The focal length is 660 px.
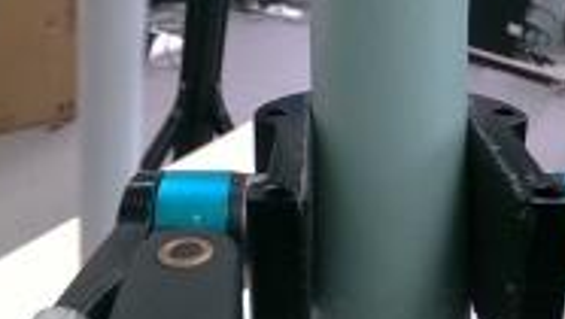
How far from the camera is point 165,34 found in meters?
2.94

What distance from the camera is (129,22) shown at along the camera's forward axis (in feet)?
0.63

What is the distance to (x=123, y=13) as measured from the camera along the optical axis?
7.47 inches

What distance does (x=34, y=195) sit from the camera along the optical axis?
5.919 feet

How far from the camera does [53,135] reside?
7.000ft

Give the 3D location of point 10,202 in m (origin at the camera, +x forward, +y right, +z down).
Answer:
(1.768, -0.709, 0.109)

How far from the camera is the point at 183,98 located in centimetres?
169.5

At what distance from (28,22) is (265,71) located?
1.29 m

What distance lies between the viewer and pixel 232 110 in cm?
259.8

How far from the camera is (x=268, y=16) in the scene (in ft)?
12.85

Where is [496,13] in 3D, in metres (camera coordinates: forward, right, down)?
(3.508, 1.177, -0.801)

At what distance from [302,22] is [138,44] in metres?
3.78

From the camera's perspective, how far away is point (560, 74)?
138.86 inches

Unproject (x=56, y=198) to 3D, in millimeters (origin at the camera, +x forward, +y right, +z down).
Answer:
(1810, -605, 103)
